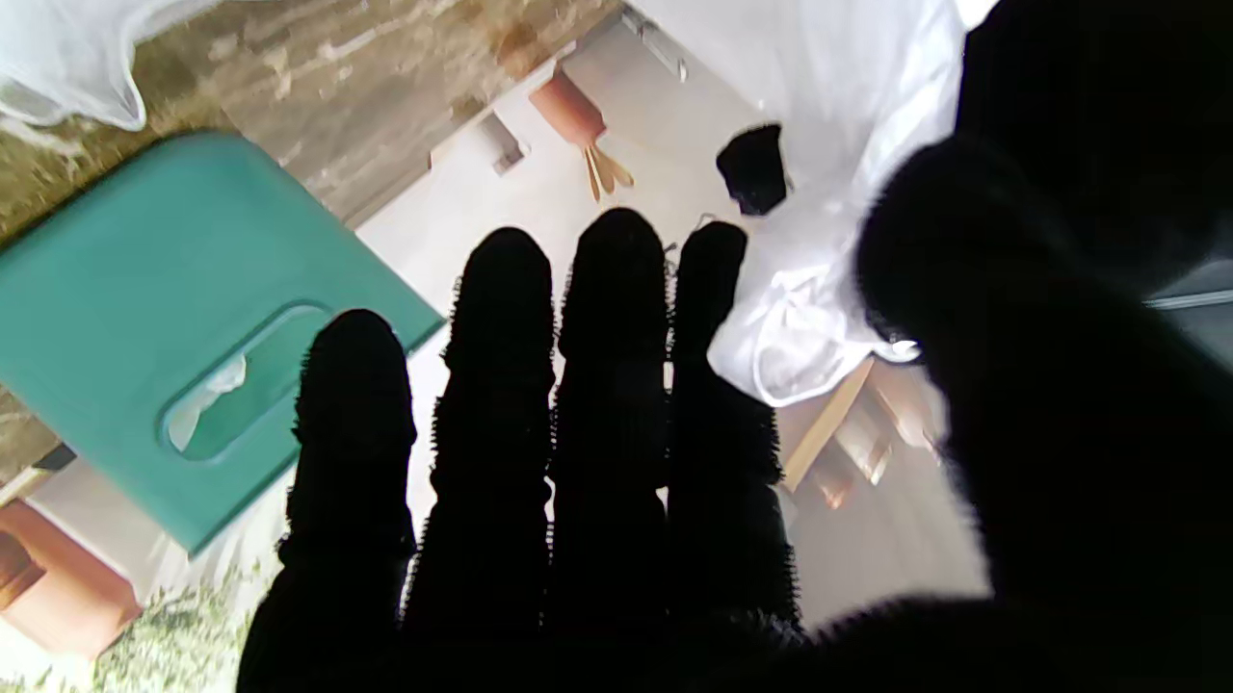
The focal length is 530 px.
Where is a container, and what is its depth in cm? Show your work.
Position in the image: (144, 290)
Opposite edges: (73, 448), (310, 194)
Apparent size = √((310 - 73)² + (448 - 194)²) = 347 px
Physical size ≈ 14.9 cm
Depth = focal length × physical size / apparent size = 530 × 14.9 / 347 = 22.8 cm
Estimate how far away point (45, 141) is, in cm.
18.7
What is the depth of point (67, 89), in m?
0.154
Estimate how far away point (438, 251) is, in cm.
64.8
